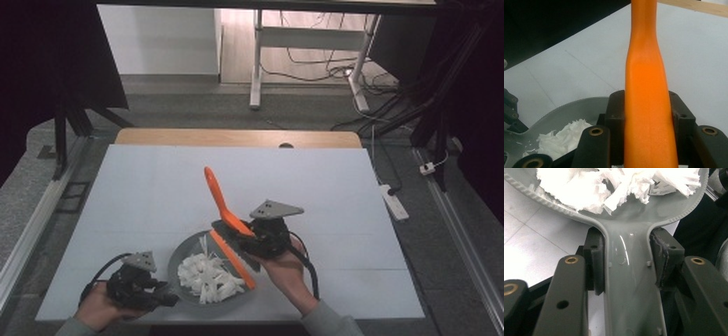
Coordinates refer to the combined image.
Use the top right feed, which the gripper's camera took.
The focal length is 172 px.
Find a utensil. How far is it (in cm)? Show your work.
Location: (648, 98)
Edge pixels: (624, 94), (668, 94)
Span in pixels = 668 − 624 = 44 px
Real span ≈ 2.3 cm
Distance from the camera = focal length × real span / span in pixels = 172 × 2.3 / 44 = 9.0 cm
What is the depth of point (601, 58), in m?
0.35
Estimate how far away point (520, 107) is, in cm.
30.2
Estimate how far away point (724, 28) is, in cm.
34.8
